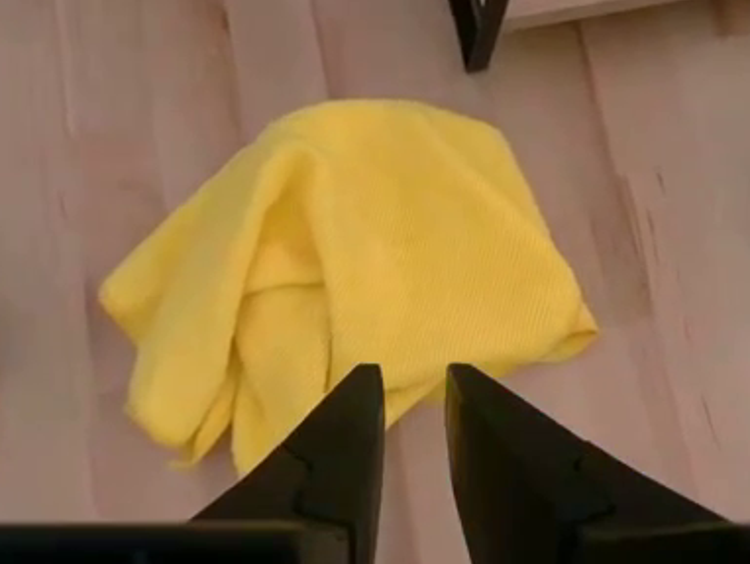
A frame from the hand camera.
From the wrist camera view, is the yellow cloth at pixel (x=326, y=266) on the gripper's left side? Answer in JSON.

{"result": true}

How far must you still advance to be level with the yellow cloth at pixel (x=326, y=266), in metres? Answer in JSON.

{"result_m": 0.159}

